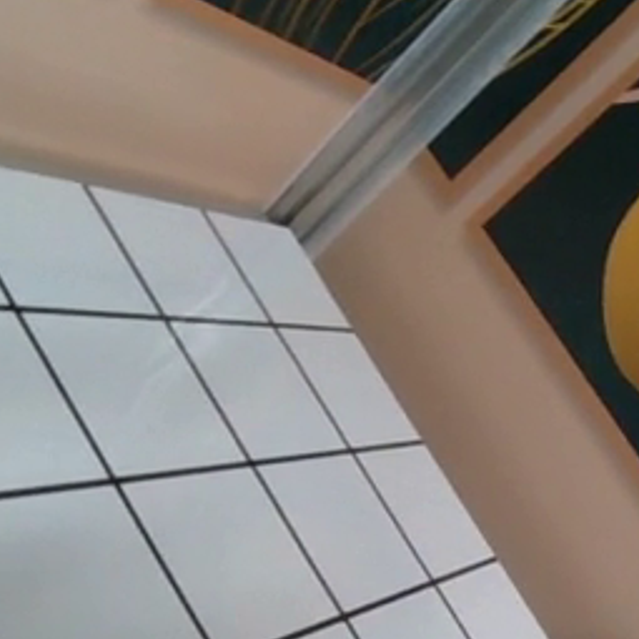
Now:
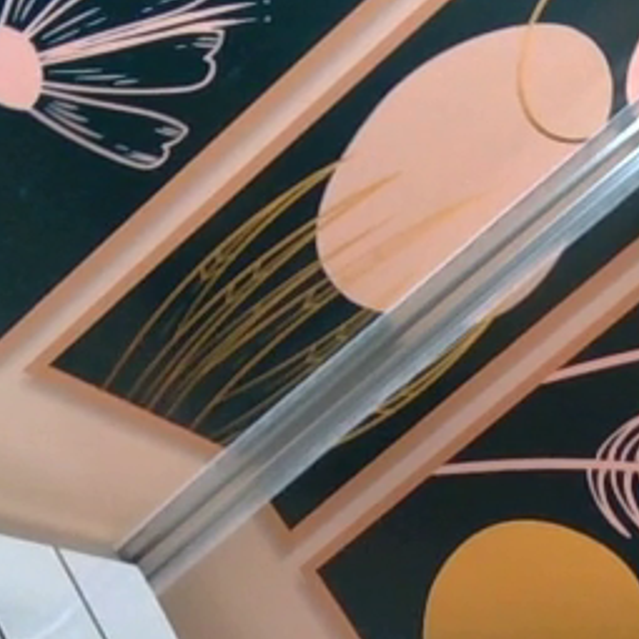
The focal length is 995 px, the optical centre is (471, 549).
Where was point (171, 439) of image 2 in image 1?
[314, 75]
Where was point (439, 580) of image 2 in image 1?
[621, 232]
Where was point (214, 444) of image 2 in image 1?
[362, 80]
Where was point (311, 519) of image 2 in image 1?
[475, 166]
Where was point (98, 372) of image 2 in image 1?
out of view
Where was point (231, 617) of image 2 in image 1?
[393, 282]
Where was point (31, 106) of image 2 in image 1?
out of view
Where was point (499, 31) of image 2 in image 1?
out of view
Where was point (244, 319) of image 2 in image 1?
out of view
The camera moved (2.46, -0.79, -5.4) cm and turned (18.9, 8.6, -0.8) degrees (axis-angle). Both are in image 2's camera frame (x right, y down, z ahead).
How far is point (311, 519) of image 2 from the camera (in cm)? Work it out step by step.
In image 1: (475, 166)
Lens distortion: small
With the camera's turn undone = (475, 166) rotated by (-18.9, -8.6, 0.8) degrees = (331, 509)
Shift in x = 331 - 311 = 20 px
Pixels from centre = 331 - 471 = -140 px
Depth = (focal length · move right - pixels from centre · move ahead) / shift = (995 · 2.46 - (-140) · (-5.4)) / 20 = (2447.7 - 756) / 20 = 1691.7 / 20 = 84.6 cm
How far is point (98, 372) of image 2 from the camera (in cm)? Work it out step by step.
In image 1: out of view, so can't triangulate
Depth ≈ 66.2 cm
